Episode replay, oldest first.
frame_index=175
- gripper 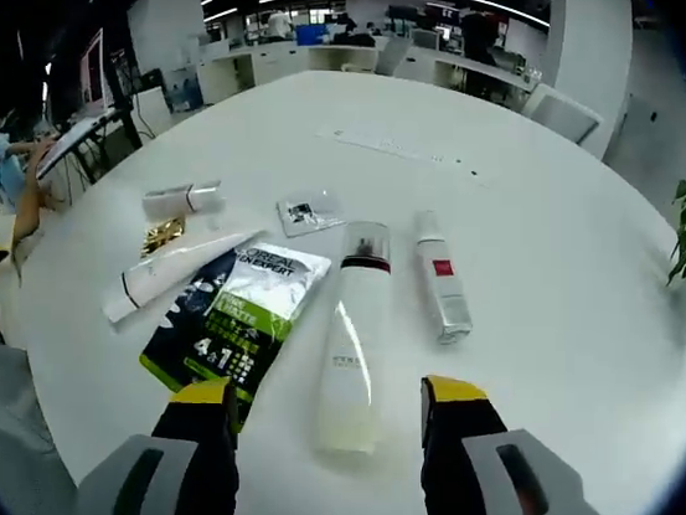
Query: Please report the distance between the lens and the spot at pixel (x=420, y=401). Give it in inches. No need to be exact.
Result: 6
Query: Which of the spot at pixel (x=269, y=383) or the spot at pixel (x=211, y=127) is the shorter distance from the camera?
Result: spot at pixel (x=269, y=383)
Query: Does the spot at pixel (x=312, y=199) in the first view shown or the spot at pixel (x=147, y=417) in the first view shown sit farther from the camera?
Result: spot at pixel (x=312, y=199) in the first view shown
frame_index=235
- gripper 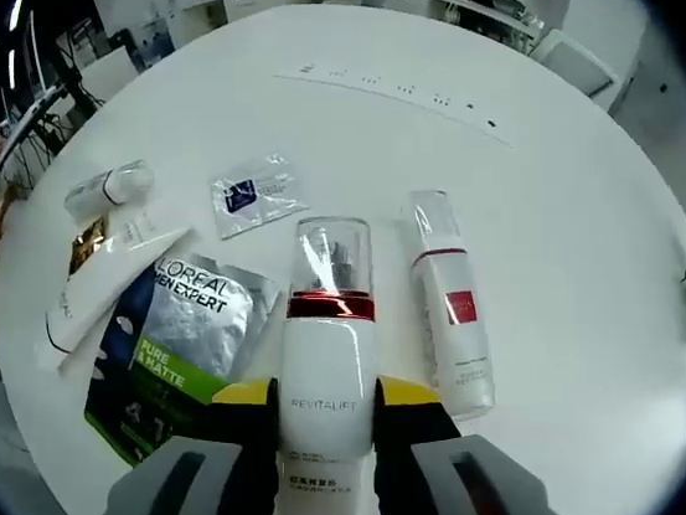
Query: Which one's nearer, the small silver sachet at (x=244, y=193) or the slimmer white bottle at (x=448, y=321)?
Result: slimmer white bottle
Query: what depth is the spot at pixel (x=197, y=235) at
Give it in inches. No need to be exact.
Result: 6
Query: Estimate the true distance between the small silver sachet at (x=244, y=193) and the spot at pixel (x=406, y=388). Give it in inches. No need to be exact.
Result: 6
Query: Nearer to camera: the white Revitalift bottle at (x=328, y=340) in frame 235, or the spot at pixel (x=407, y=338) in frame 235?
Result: white Revitalift bottle at (x=328, y=340) in frame 235
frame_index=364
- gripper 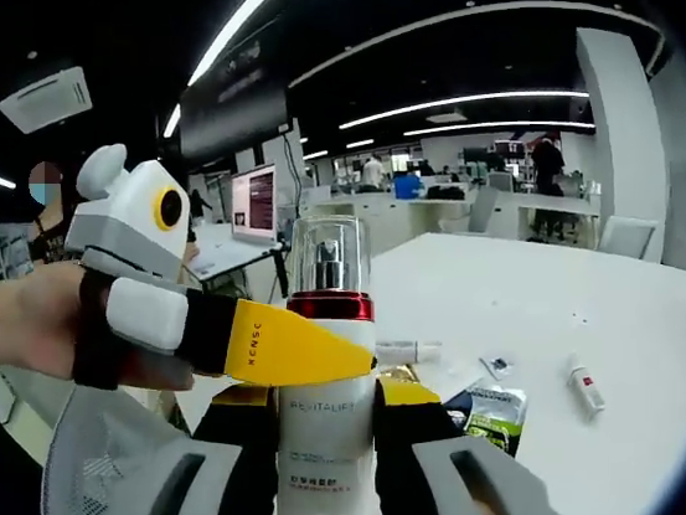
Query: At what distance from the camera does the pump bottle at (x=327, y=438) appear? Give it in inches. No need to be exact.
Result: 3
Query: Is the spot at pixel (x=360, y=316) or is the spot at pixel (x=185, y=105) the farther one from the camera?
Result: spot at pixel (x=185, y=105)
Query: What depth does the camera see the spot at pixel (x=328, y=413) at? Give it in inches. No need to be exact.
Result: 3
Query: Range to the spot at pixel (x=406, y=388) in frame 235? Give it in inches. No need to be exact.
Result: 4
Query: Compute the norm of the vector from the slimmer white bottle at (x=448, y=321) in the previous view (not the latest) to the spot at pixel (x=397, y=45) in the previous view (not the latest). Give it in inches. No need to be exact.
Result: 17
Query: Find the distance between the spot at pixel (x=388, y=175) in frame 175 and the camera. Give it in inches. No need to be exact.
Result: 13
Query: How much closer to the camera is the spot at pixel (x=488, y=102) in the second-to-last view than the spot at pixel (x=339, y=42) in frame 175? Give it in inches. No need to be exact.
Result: 65
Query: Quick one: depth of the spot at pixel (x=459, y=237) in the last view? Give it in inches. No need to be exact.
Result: 44
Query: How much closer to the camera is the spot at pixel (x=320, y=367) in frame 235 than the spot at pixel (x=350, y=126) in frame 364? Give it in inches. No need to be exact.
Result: 206
